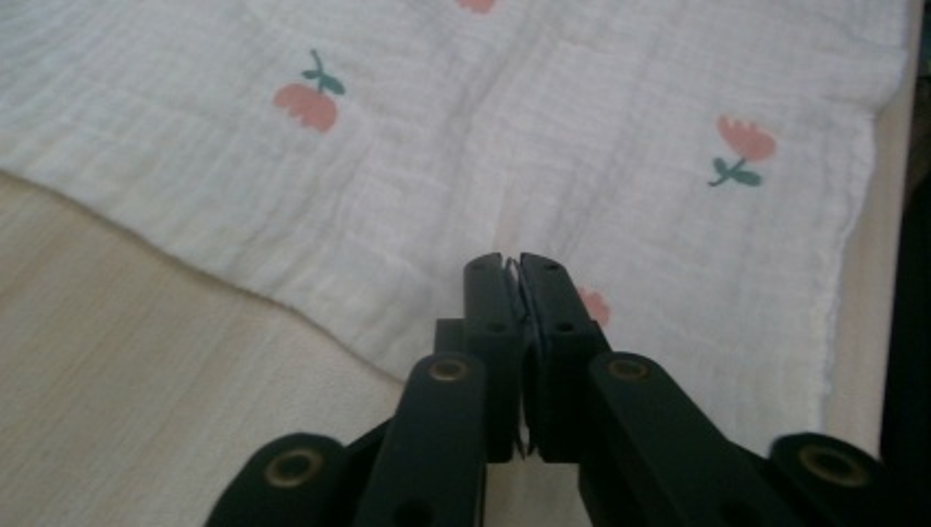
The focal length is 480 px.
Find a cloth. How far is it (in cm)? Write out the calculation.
Position in the image: (334, 146)
Opposite edges: (121, 226), (853, 226)
Span in pixels = 853 − 121 = 732 px
Physical span ≈ 20.2 cm
Distance = focal length × physical span / span in pixels = 480 × 20.2 / 732 = 13.2 cm
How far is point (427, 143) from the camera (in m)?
0.136
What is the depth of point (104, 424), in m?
0.100
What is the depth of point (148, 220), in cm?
11.8
